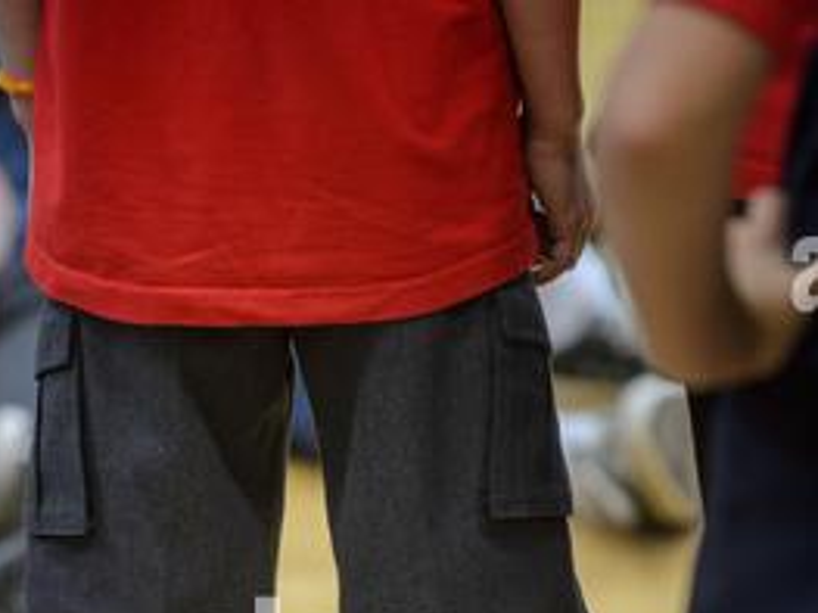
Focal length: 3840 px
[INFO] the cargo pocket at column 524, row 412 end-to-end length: 0.12 meters
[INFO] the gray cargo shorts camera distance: 2.06 meters
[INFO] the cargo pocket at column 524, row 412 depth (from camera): 2.05 meters
